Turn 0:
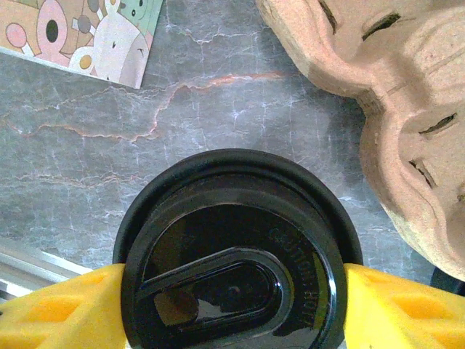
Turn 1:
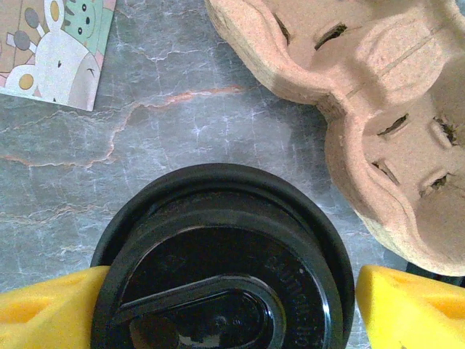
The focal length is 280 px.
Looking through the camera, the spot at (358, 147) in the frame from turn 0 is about 19.6 centimeters away.
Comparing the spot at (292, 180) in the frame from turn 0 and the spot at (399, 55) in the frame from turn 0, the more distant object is the spot at (399, 55) in the frame from turn 0.
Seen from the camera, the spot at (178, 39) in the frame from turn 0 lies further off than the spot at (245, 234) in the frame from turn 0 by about 11.6 centimeters.
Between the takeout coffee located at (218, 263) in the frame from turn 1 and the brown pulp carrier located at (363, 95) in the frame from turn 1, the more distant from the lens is the brown pulp carrier.
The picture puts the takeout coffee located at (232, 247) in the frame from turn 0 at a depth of 8.7 centimeters.
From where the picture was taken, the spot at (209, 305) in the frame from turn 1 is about 8.6 centimeters away.
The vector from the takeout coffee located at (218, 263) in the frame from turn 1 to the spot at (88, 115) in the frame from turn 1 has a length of 16.6 centimeters.
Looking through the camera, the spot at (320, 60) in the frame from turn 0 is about 12.7 centimeters away.
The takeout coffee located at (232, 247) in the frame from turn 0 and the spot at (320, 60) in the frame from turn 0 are 9.2 centimeters apart.
